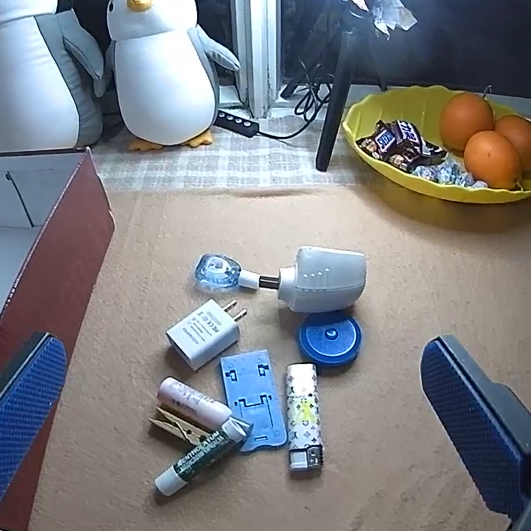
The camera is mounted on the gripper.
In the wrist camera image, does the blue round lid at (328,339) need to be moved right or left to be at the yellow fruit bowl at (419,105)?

Right

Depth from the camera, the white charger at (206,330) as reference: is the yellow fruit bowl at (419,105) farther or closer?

Farther

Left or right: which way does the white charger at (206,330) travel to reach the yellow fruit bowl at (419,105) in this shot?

Right

